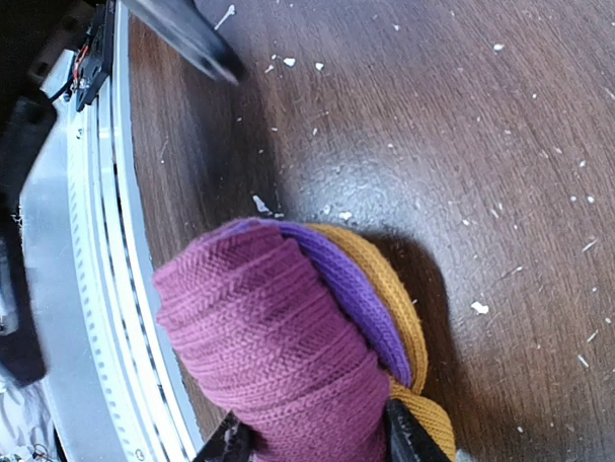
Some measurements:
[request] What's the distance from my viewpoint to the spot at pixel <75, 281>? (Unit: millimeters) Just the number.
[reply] 267
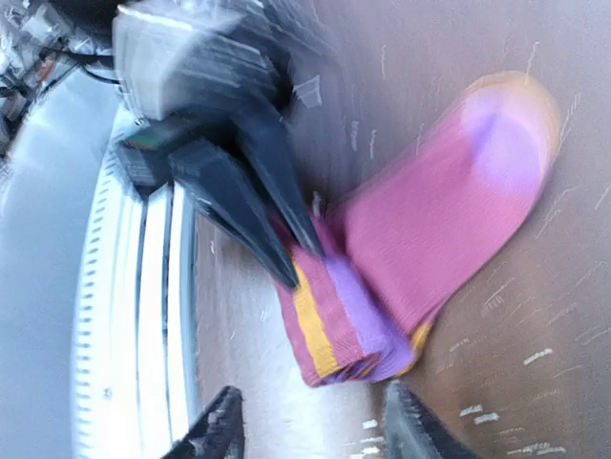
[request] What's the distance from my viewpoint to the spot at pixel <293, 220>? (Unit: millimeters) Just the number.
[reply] 156
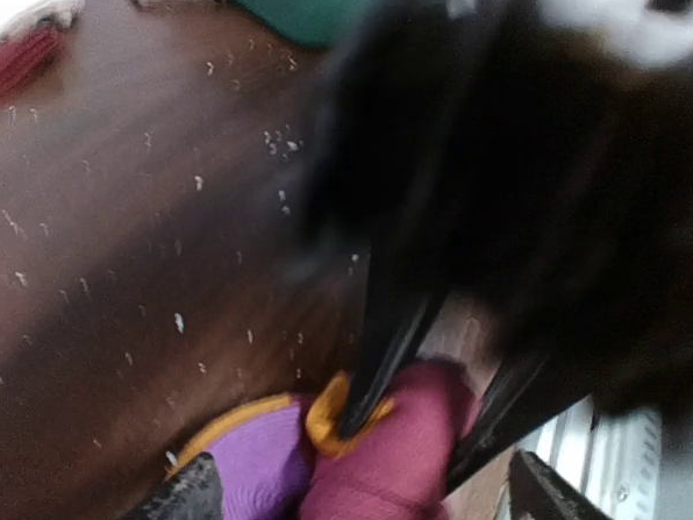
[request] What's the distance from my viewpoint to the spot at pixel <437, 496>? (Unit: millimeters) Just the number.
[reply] 90
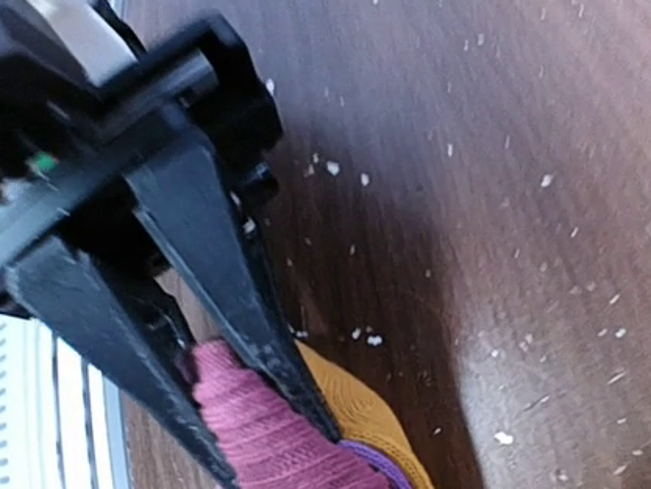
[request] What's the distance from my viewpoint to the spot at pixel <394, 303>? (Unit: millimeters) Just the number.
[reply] 163
